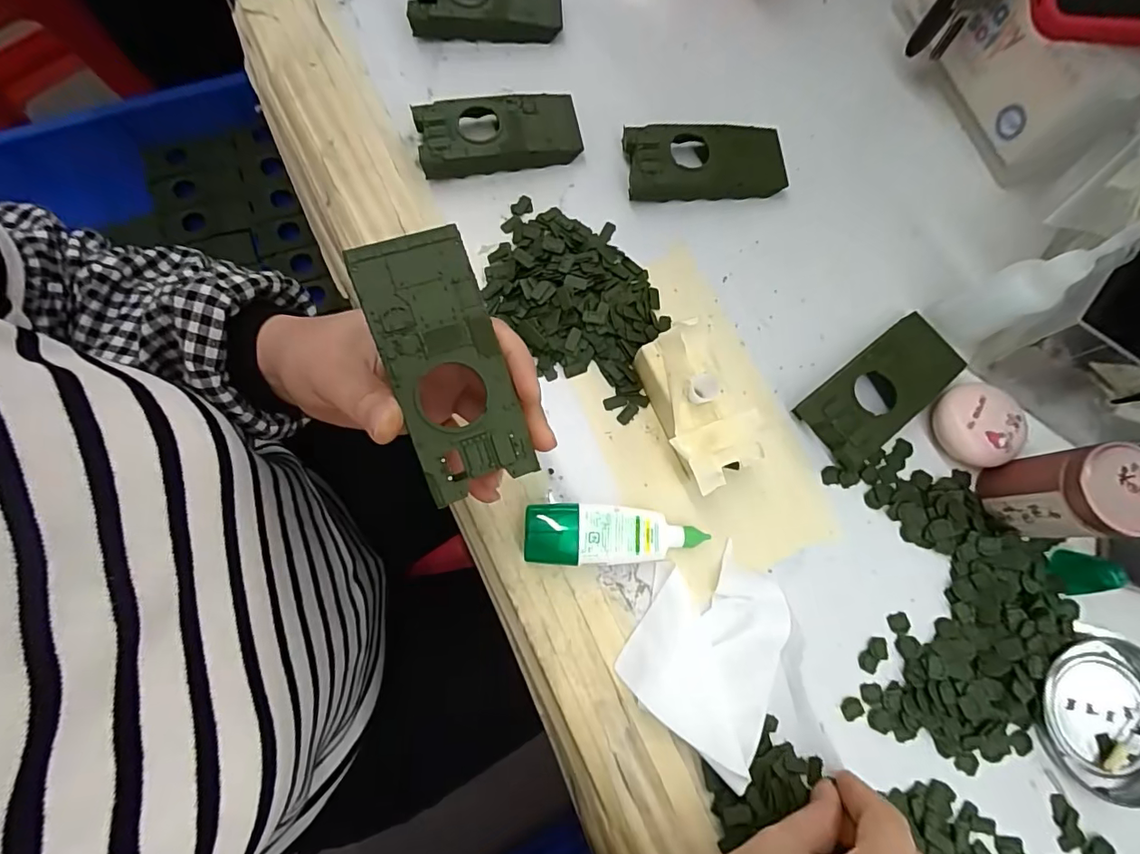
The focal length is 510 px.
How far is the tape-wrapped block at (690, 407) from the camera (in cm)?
28.6
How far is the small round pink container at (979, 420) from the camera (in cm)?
29.8
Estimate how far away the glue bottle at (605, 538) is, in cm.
27.8
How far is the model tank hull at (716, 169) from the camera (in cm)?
33.7
